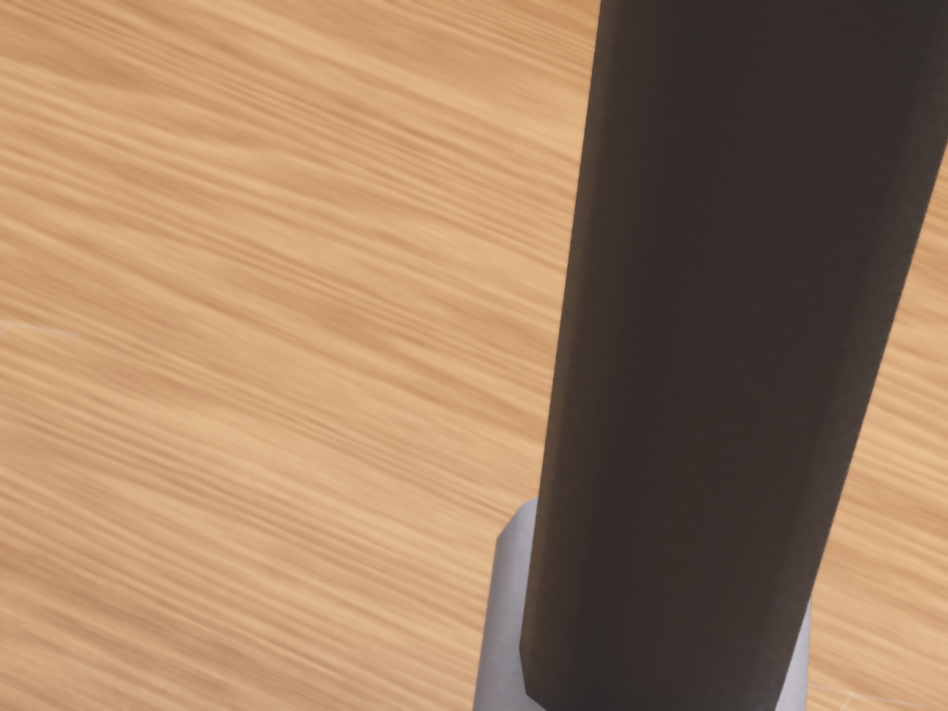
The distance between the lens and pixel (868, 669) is 80.6 cm.
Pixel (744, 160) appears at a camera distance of 41.2 cm.
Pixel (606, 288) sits 46.2 cm from the camera.
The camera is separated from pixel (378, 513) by 81.9 cm.
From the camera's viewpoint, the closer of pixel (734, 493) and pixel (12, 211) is pixel (734, 493).
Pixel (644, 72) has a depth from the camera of 41.4 cm.
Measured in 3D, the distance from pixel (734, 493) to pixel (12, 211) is 44.7 cm.
